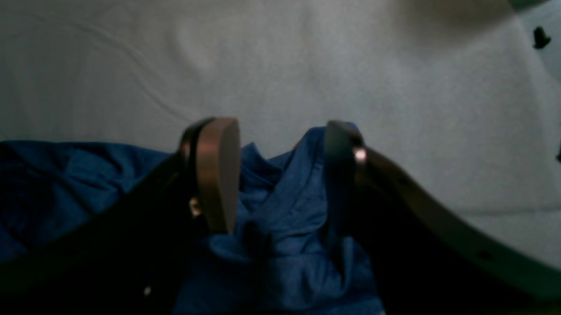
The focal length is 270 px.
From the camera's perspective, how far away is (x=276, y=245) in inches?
7.19

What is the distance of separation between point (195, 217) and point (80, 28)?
29.2 centimetres

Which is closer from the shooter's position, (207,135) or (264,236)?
(207,135)

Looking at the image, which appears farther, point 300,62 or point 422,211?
point 300,62

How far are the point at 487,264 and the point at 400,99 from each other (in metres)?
0.178

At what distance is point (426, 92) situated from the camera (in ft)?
0.667

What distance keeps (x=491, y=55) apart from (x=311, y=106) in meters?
0.140

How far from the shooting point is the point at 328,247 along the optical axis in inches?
7.16

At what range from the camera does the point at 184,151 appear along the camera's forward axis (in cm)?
8.4

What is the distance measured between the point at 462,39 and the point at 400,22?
0.158ft

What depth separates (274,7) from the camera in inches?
9.24

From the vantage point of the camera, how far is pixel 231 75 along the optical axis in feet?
0.756

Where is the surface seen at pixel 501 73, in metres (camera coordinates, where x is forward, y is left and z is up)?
(0.197, -0.164, 0.063)

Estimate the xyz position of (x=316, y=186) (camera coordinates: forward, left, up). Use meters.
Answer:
(0.191, -0.026, -0.021)

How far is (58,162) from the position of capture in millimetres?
225

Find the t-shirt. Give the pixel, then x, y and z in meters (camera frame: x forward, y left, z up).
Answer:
(280,230), at (0.186, 0.000, -0.051)

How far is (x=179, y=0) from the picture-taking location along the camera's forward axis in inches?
9.93
